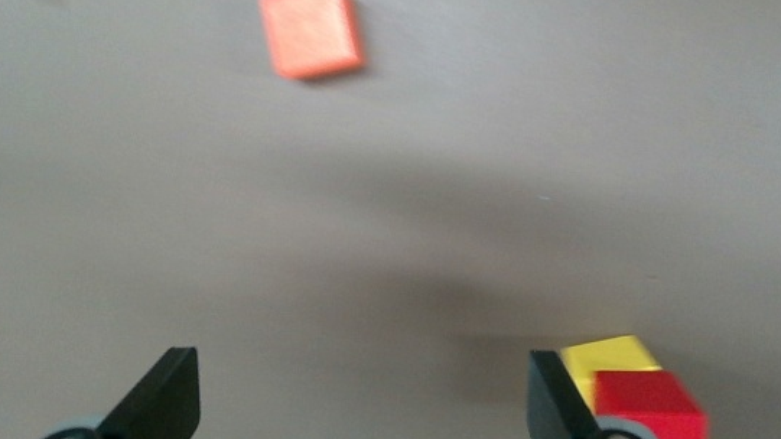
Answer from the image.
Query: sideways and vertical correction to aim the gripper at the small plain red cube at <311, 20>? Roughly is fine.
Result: Left by 0.04 m, up by 0.12 m.
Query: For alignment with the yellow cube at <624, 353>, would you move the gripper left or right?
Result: Right.
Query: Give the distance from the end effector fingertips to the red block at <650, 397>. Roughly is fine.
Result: ~0.24 m.
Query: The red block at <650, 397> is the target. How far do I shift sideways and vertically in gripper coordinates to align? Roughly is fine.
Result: Right by 0.16 m, down by 0.10 m.
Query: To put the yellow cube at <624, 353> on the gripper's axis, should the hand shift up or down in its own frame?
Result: Down.
